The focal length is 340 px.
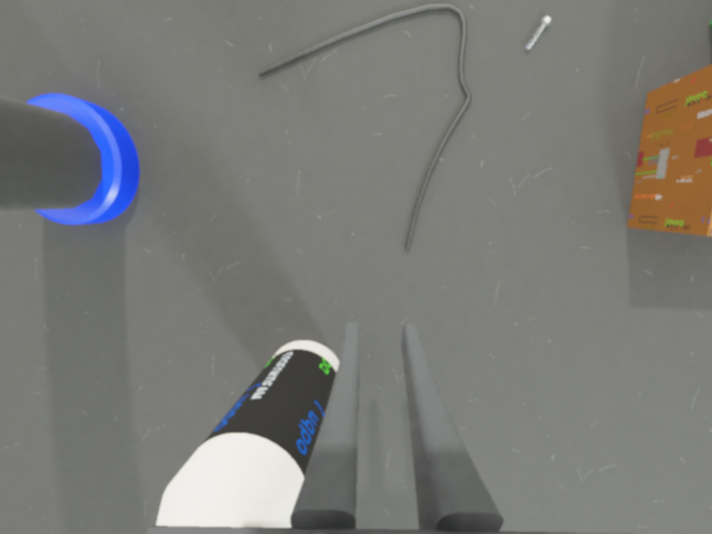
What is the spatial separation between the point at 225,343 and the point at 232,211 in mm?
107

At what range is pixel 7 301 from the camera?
298 mm

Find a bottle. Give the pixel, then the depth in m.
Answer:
(257,447), 0.156 m

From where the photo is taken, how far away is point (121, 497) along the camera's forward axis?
0.32 metres

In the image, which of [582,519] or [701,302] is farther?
[582,519]

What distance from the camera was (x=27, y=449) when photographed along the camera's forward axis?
326 mm

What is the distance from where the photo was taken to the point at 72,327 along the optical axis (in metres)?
0.29

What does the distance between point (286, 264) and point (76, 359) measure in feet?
0.68

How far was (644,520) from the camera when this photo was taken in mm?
263

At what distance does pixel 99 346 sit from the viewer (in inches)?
11.63

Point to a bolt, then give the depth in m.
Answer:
(543, 24), 0.207 m

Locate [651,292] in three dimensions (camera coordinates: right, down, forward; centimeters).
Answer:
(20.8, 1.8, 23.1)

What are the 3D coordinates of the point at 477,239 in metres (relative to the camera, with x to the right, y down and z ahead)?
(0.088, -0.020, 0.240)

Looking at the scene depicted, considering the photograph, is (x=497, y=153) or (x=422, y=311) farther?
(x=422, y=311)

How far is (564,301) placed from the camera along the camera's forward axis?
24.0 centimetres

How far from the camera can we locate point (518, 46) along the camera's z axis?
214 mm

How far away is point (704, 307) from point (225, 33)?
383 millimetres

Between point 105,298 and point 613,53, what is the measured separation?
40.9 centimetres

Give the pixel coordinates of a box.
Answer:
(704, 152)
